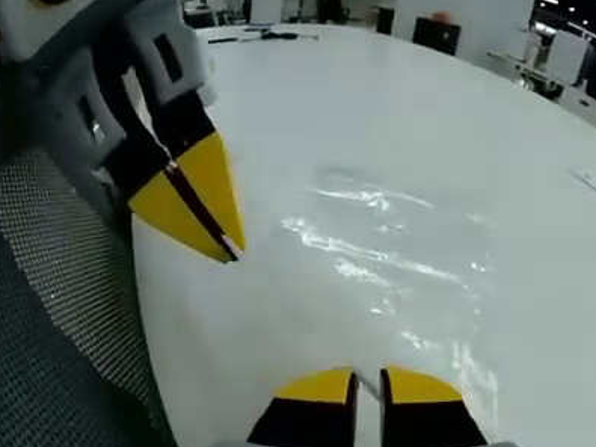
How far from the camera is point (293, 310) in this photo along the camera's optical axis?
0.637 ft

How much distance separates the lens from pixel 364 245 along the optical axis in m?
0.24

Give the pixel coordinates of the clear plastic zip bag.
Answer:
[388,246]

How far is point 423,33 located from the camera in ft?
7.65

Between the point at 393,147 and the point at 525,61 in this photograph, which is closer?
the point at 393,147

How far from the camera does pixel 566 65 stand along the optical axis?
1582mm

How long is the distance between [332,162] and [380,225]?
4.17 inches

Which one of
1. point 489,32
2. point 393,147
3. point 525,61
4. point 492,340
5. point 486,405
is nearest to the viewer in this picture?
point 486,405

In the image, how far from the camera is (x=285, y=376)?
0.526ft

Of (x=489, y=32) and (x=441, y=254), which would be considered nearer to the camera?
(x=441, y=254)

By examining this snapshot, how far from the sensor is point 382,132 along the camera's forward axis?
0.41m

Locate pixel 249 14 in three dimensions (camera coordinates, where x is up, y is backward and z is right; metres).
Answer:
(3.593, -4.697, -1.035)

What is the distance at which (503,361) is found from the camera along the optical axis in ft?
0.52

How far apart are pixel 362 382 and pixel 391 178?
0.22m

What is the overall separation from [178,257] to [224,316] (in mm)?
63

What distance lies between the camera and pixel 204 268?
217 mm

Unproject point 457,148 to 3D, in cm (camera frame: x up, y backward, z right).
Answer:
(10.3, -38.9, 21.6)

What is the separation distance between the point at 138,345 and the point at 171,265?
0.217ft
